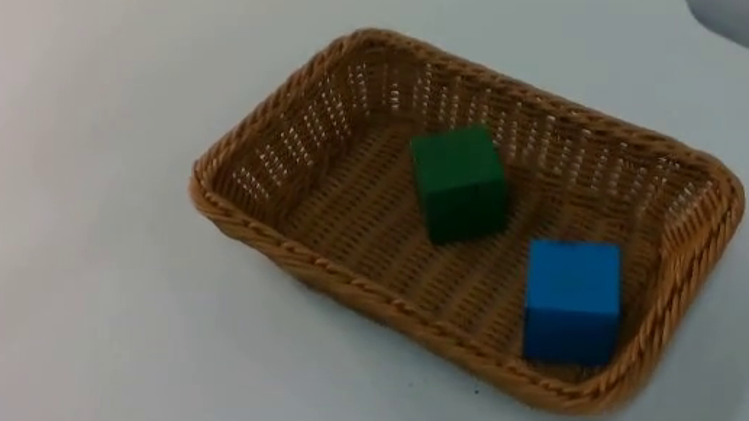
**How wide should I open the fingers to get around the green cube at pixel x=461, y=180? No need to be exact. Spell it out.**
Five centimetres.

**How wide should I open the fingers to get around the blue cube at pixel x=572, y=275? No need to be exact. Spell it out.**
Five centimetres.

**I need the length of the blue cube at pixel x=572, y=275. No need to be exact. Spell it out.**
Seven centimetres.

